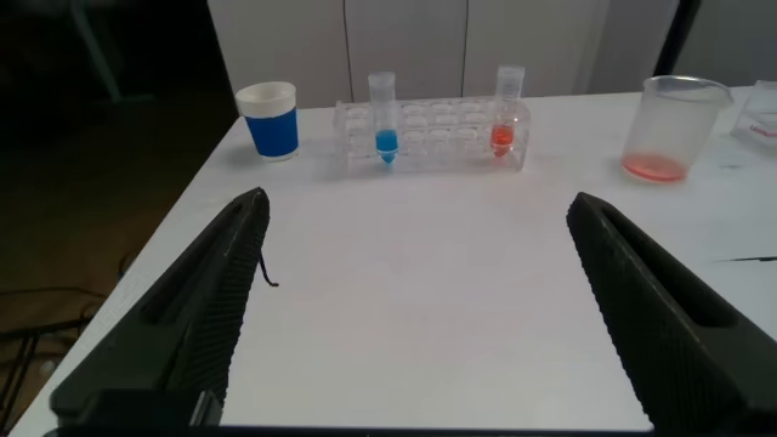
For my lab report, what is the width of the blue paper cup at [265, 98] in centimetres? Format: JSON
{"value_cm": 6.4}
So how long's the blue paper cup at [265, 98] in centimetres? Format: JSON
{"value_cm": 10.6}
